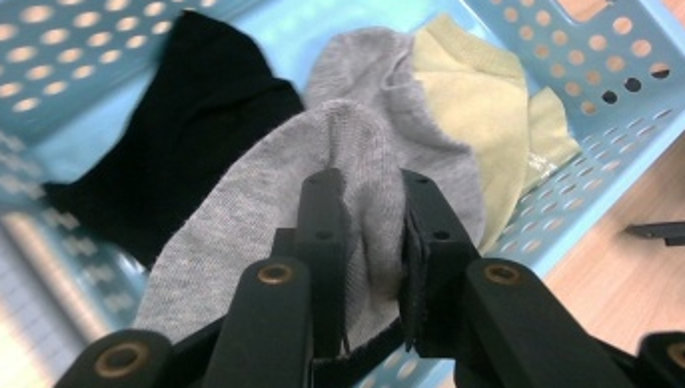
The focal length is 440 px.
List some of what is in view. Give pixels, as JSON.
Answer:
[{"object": "grey fabric sock", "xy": [294, 187]}]

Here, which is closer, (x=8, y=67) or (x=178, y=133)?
(x=8, y=67)

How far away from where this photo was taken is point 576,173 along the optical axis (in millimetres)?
231

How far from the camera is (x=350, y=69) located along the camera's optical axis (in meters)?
0.241

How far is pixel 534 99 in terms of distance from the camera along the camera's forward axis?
0.273 meters

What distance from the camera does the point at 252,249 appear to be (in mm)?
120

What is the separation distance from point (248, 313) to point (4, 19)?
0.553 feet

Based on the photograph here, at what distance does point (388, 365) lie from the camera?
18.2 cm

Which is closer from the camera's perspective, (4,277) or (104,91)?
(4,277)

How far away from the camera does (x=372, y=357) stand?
18.7 centimetres

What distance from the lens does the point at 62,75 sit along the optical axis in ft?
0.646

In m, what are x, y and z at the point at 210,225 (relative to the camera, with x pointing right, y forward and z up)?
(-0.038, 0.122, -0.009)

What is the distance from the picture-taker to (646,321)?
0.912 ft

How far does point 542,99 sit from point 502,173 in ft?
0.217

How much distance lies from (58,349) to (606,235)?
0.297 metres

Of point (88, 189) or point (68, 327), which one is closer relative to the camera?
point (68, 327)

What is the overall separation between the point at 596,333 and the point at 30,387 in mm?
305

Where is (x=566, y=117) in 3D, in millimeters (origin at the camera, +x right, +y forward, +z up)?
(143, 281, 49)
